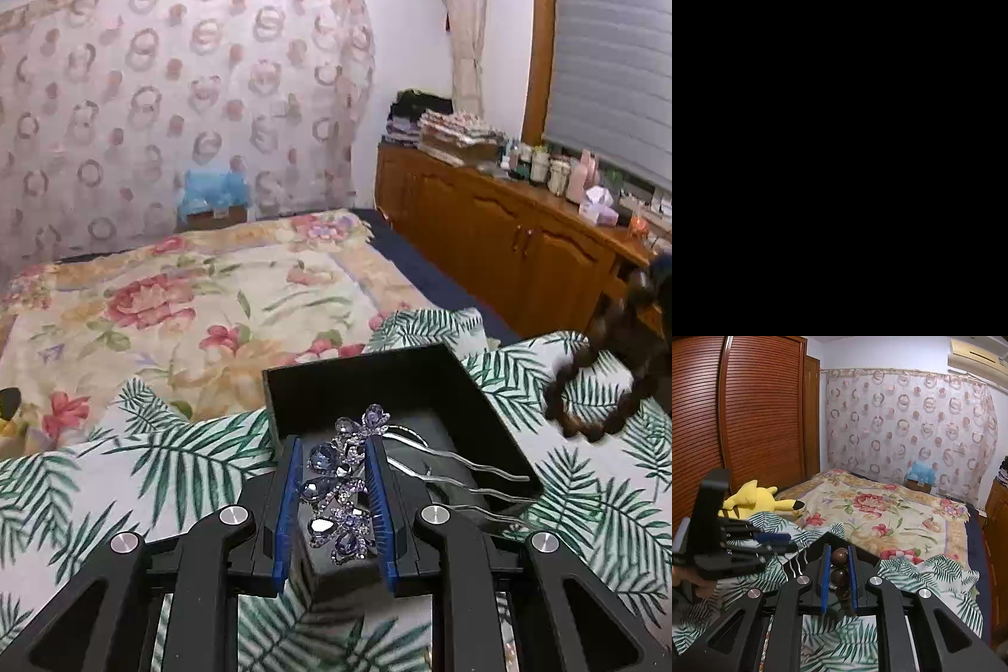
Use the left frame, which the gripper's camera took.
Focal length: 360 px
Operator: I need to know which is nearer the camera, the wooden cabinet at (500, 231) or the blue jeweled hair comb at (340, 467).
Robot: blue jeweled hair comb
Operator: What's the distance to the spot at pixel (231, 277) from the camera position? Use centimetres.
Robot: 100.5
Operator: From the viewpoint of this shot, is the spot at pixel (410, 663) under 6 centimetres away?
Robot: No
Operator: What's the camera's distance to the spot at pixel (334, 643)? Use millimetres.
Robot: 139
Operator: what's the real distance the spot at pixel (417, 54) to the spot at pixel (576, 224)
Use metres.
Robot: 1.491
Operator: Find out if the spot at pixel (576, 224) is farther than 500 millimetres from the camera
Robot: Yes
